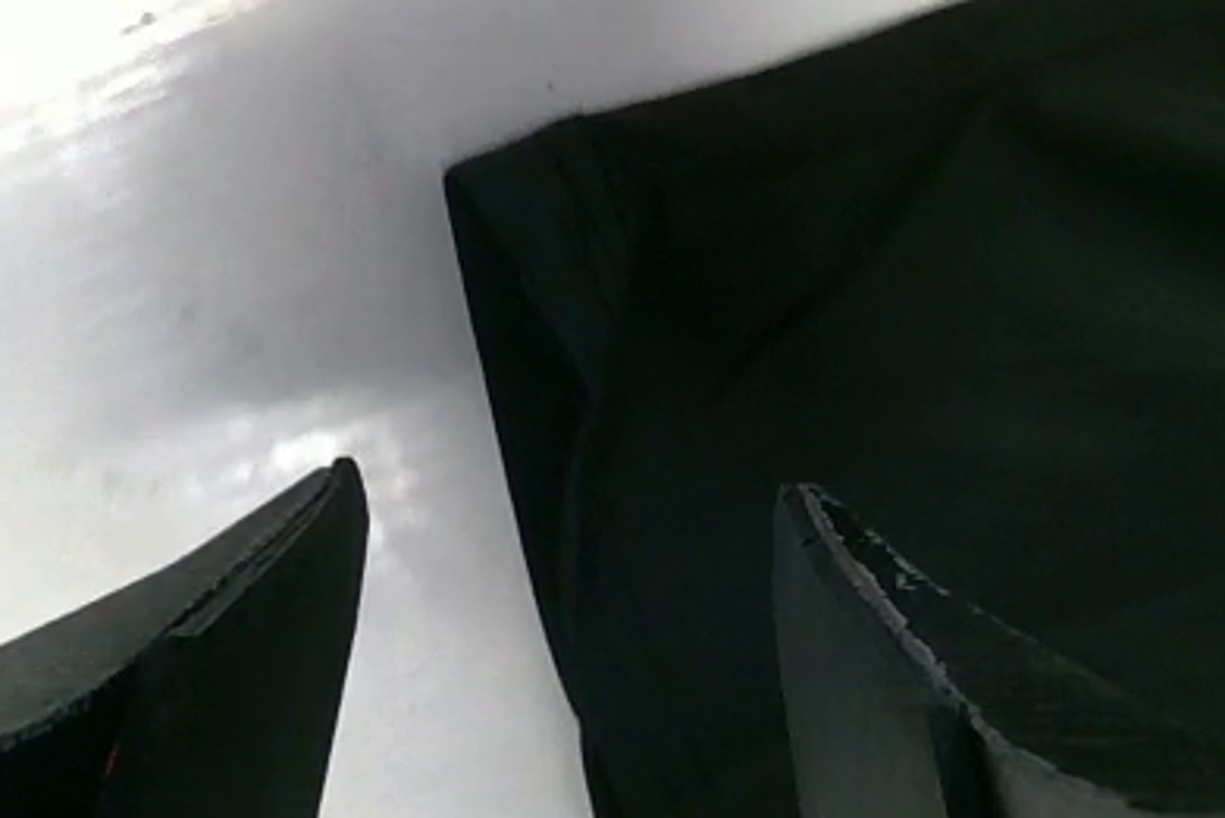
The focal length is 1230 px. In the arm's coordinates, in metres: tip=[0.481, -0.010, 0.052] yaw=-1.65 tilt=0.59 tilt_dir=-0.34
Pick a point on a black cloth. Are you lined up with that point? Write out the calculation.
Black cloth: pixel (1173, 286)
Going straight down, the gripper lands at: (537, 407)
Gap right in the picture ≈ 0.100 m
Gap up in the picture ≈ 0.016 m
Picture right, in the arm's axes = (cos(yaw), sin(yaw)) = (cos(-1.65), sin(-1.65)) = (-0.079, -0.997)
Picture up, in the arm's axes = (-sin(yaw), cos(yaw)) = (0.997, -0.079)
Move = gap right * picture right + gap up * picture up = 0.100 * (-0.079, -0.997) + 0.016 * (0.997, -0.079) = (0.008, -0.101) m
Target = tip + move = (0.481, -0.010) + (0.008, -0.101) = (0.489, -0.111) m
Distance to move = sqrt(0.008^2 + (-0.101)^2) = 0.101 m
Lined up (within 0.02 m)? 0.101 >= 0.02, so no
